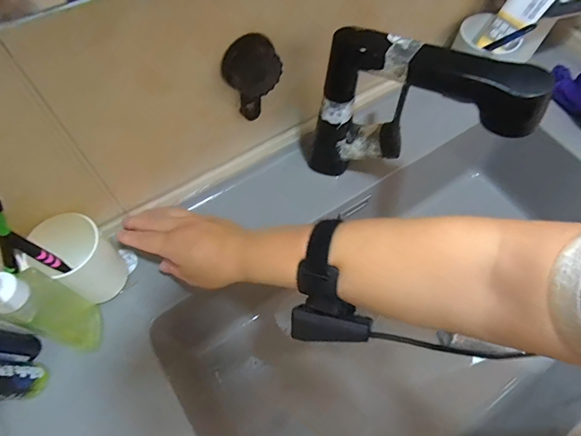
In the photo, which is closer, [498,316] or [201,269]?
[498,316]

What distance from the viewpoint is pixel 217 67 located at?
36.3 cm

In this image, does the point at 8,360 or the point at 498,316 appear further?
the point at 8,360

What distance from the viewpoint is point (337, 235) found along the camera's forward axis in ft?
1.019

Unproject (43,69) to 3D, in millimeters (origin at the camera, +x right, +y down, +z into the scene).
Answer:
(-175, -105, 276)

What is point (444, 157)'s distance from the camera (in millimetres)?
668

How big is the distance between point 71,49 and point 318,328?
28.9 cm

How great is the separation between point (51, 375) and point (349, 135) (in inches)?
16.15

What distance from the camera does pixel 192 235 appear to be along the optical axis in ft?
1.248

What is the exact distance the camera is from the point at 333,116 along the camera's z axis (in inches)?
16.89

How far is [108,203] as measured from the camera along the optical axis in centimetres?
41.6

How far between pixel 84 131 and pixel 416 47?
0.294 metres

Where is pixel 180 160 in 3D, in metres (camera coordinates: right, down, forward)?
(-0.125, -0.065, 0.438)

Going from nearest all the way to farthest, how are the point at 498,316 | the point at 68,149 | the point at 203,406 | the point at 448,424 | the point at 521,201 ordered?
the point at 498,316 → the point at 68,149 → the point at 203,406 → the point at 448,424 → the point at 521,201

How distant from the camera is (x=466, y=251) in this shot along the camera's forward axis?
0.826 feet

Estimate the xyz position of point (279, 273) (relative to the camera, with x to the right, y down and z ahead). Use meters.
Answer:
(-0.009, 0.048, 0.332)

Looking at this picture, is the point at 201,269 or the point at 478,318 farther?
the point at 201,269

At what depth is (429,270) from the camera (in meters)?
0.263

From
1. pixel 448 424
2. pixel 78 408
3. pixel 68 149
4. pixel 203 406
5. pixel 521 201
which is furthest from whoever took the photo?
pixel 521 201

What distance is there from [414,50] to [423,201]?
42.3 centimetres

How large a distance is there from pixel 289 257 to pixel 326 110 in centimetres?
18.7

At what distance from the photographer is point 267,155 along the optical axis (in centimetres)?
51.8

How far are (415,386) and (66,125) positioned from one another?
0.504 m
